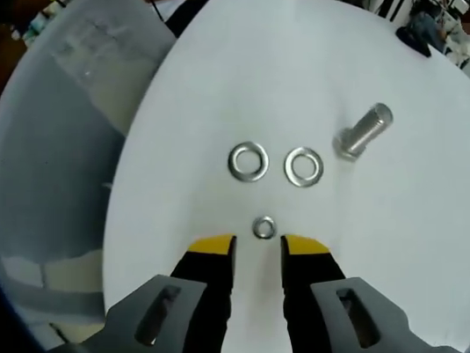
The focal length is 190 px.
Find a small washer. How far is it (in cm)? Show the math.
Position in the image: (265, 226)
Edge pixels: (252, 227), (276, 227)
Size in pixels = 276 - 252 = 24 px
Actual size ≈ 1.9 cm
Depth = focal length × actual size / size in pixels = 190 × 1.9 / 24 = 15.0 cm
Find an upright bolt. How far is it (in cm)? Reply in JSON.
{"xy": [364, 128], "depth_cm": 12.3}
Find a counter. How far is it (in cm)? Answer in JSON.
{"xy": [227, 54], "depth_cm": 21.1}
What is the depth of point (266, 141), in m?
0.17
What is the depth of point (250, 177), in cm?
15.7
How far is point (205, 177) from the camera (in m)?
0.16
